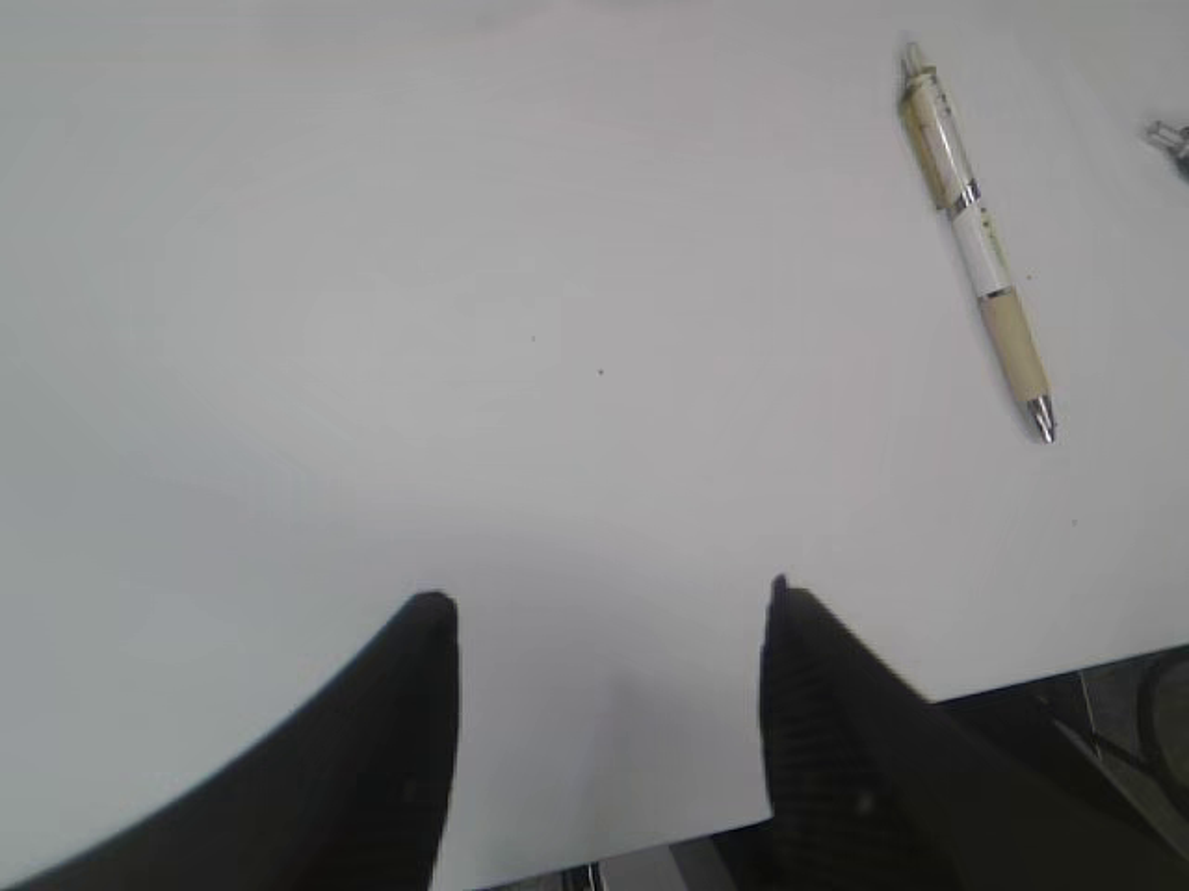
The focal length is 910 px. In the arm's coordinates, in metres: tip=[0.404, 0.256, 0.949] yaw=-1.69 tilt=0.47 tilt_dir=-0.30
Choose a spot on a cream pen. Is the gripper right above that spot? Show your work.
Cream pen: at (976, 242)
Going straight down, the gripper lands at: (553, 561)
Error right in the picture ≈ 0.145 m
Error up in the picture ≈ 0.112 m
Picture right, in the arm's axes = (cos(yaw), sin(yaw)) = (cos(-1.69), sin(-1.69)) = (-0.119, -0.993)
Picture up, in the arm's axes = (-sin(yaw), cos(yaw)) = (0.993, -0.119)
Move = error right · picture right + error up · picture up = 0.145 · (-0.119, -0.993) + 0.112 · (0.993, -0.119) = (0.094, -0.157) m
New position = tip + move = (0.404, 0.256) + (0.094, -0.157) = (0.498, 0.099) m
Length of the move = √(0.094² + (-0.157)²) = 0.183 m
Lined up (within 0.02 m)? 0.183 ≥ 0.02, so no
